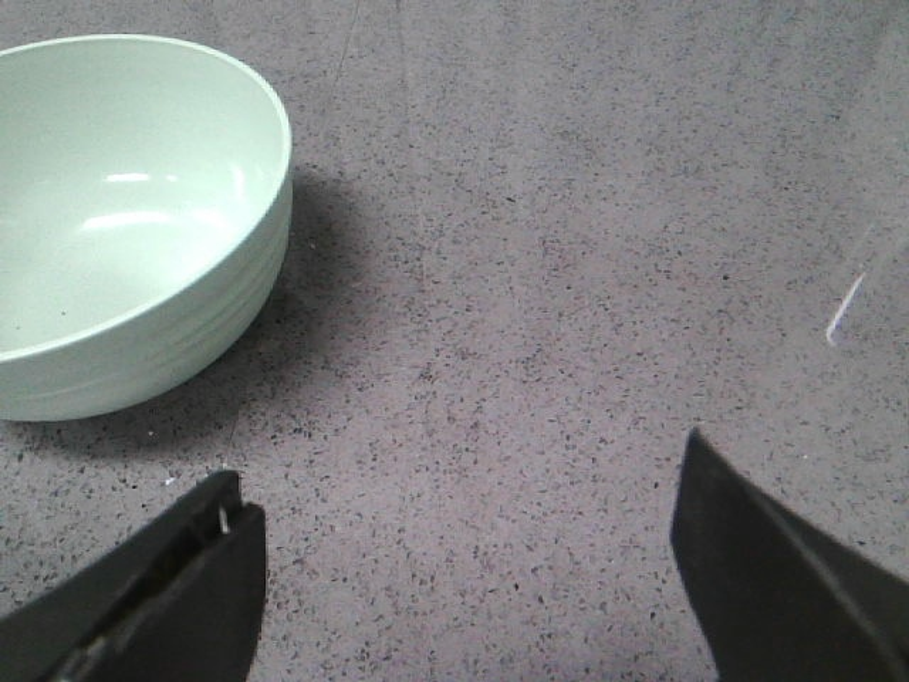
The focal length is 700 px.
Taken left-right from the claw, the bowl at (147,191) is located 17 centimetres left.
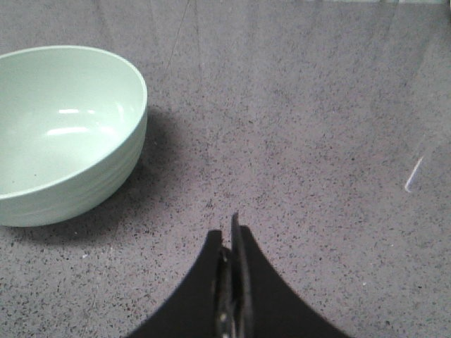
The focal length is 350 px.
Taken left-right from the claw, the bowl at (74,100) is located 17 centimetres left.
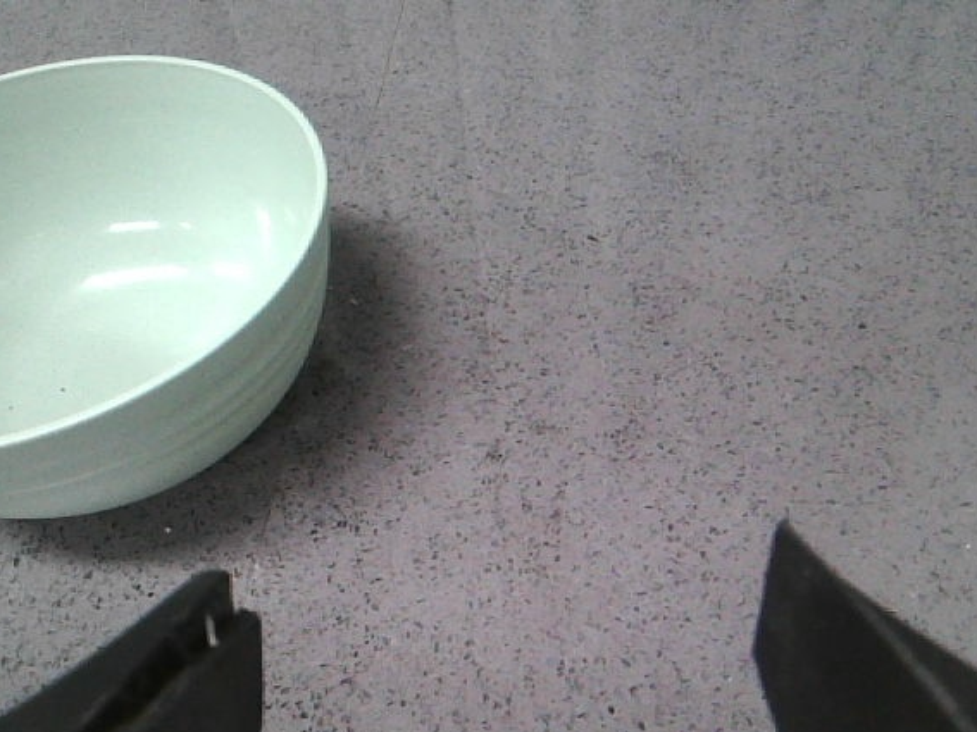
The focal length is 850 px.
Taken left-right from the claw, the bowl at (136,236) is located 16 centimetres left.
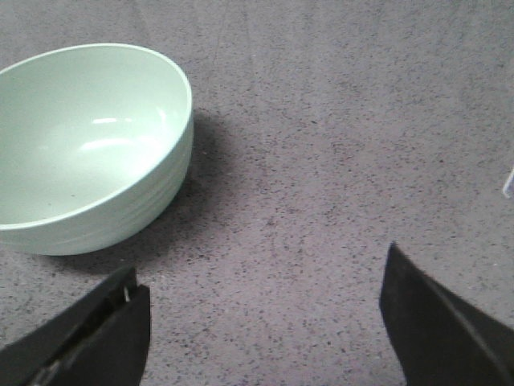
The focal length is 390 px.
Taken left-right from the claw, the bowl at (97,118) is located 16 centimetres left.
